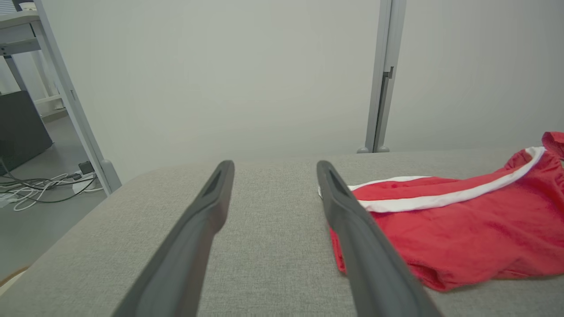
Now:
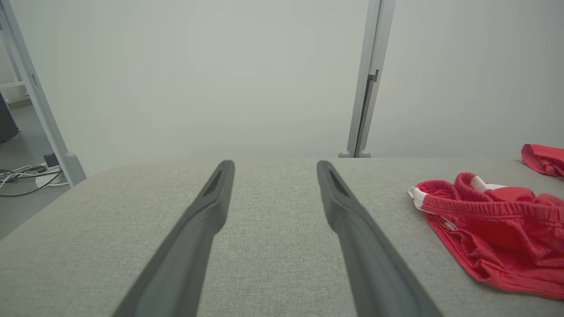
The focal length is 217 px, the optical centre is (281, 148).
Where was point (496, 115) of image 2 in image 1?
[517, 105]
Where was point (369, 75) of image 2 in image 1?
[384, 73]
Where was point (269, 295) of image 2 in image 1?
[305, 271]
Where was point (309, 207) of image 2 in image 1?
hidden
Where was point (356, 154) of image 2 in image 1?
[374, 150]
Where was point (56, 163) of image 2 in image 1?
[91, 170]
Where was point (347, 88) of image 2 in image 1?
[362, 86]
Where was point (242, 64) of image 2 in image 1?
[261, 70]
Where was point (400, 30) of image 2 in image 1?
[413, 27]
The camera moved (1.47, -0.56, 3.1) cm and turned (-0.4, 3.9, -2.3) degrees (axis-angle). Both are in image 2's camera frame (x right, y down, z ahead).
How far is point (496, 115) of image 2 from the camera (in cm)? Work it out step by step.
In image 1: (517, 105)
Lens distortion: too large to triangulate
Depth by eye ≈ 68.1 cm
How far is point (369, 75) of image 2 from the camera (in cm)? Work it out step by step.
In image 1: (384, 73)
Lens distortion: small
Without the rotation = (384, 73) rotated by (0.4, -3.9, 2.3) degrees = (369, 77)
Shift in y = 77 − 75 = 2 px, too small to triangulate
Depth by eye ≈ 64.6 cm
